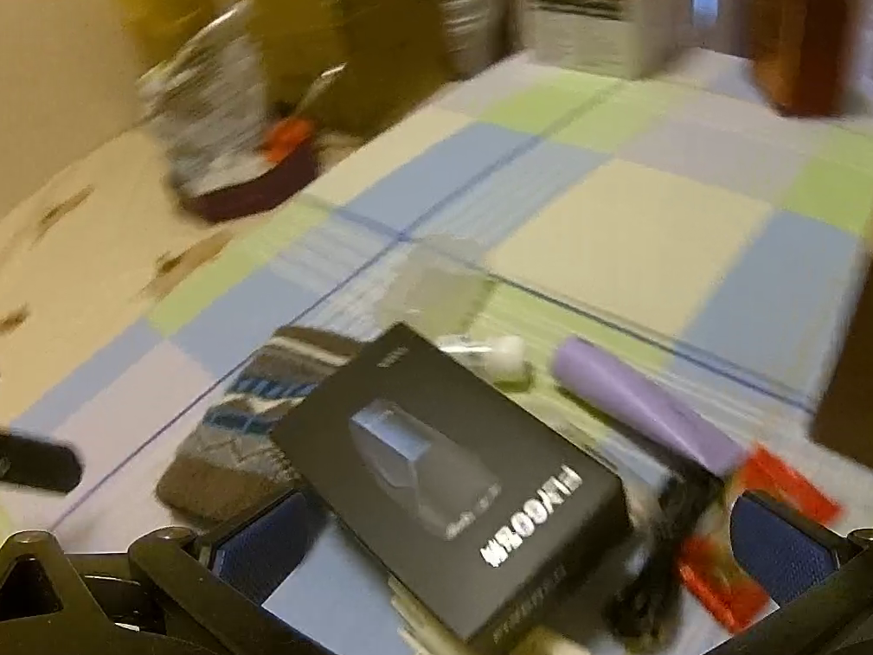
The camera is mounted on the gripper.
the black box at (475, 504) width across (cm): 7.7
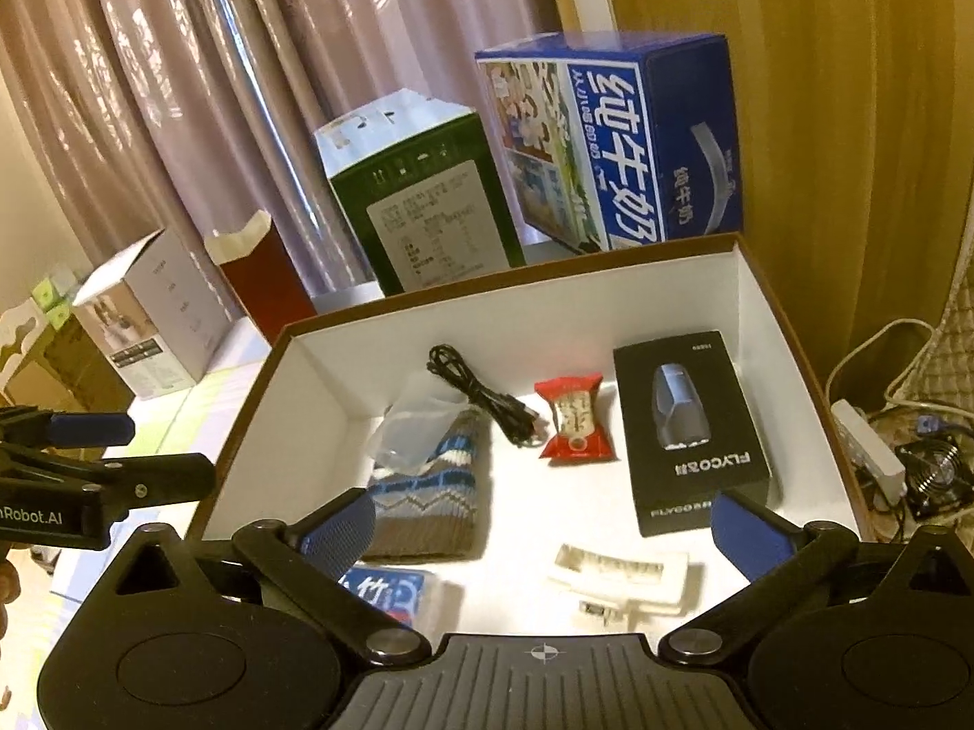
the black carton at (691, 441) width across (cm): 7.8
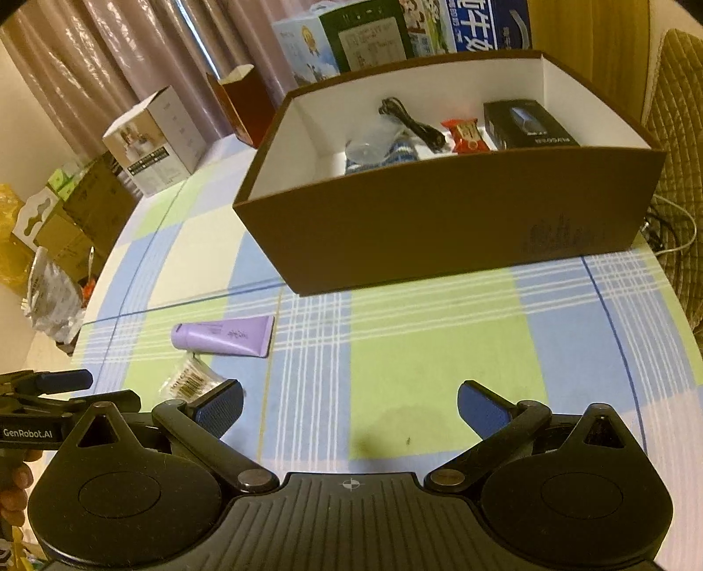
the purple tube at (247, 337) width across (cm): 3.3
